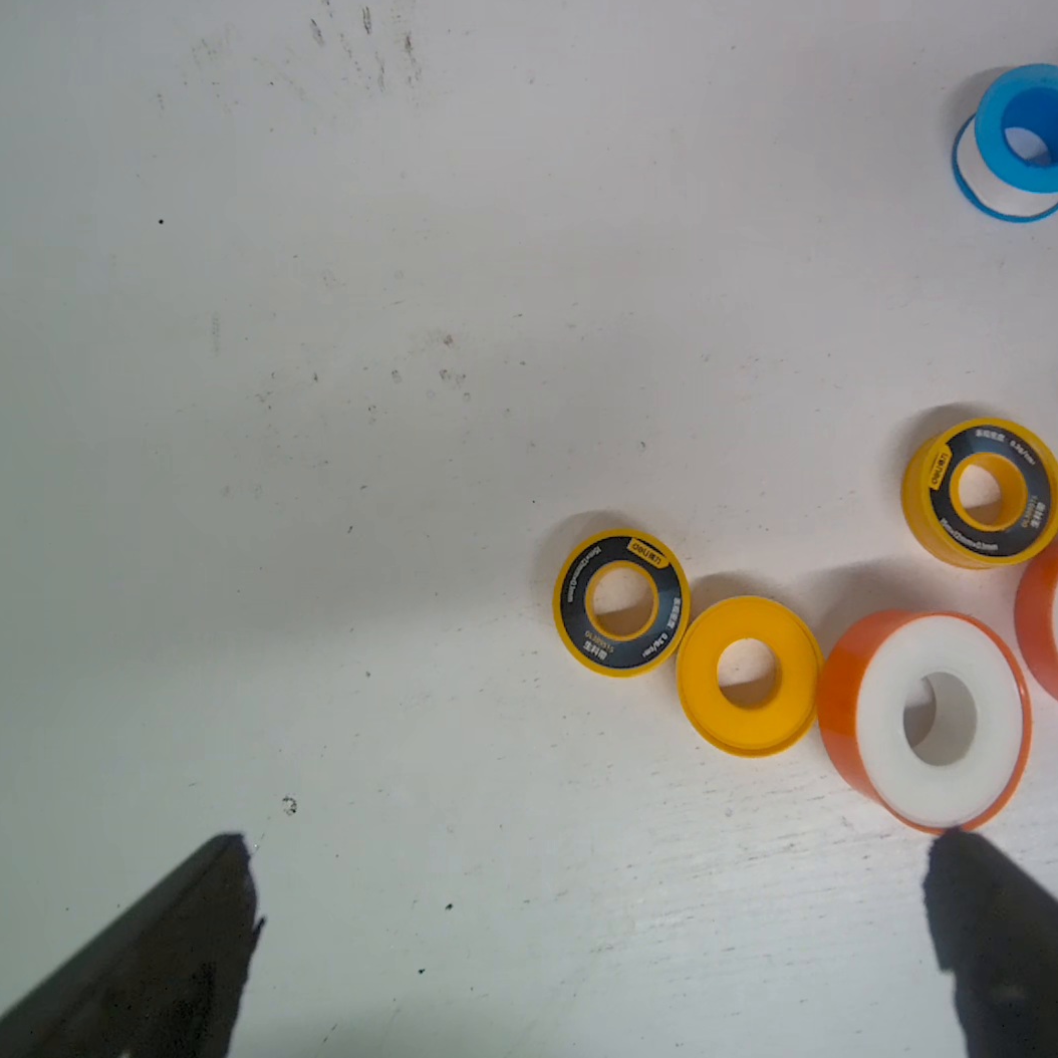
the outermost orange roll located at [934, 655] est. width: 8 cm
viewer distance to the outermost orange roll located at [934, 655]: 24 cm
